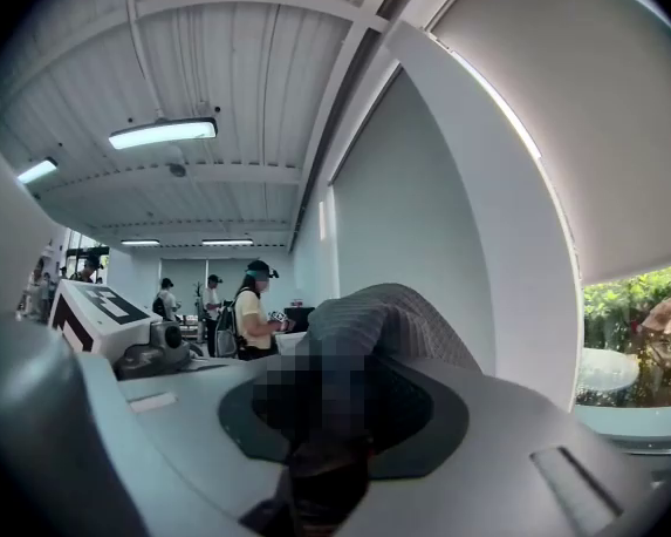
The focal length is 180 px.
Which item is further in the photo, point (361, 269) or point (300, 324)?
point (300, 324)

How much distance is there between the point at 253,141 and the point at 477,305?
7.751 feet

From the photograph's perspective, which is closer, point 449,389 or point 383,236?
point 449,389

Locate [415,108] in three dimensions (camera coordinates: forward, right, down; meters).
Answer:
(0.684, 0.416, -0.861)

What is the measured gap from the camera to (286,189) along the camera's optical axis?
8.581ft

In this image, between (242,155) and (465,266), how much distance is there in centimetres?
243.6

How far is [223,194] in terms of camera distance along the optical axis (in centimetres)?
250.0

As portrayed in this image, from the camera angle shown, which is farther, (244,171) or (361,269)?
(244,171)

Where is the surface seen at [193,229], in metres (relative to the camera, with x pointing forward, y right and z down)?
(3.202, -3.053, -0.807)

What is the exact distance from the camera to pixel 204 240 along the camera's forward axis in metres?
3.414

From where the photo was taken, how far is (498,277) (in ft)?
1.081

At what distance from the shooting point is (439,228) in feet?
2.168

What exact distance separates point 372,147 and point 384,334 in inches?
55.20

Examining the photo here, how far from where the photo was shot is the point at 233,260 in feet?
12.705

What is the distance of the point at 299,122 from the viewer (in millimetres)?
1449

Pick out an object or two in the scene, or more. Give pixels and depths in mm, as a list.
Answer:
- cloth (391,318): 98 mm

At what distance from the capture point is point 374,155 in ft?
3.648

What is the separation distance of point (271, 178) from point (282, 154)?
35.0 centimetres
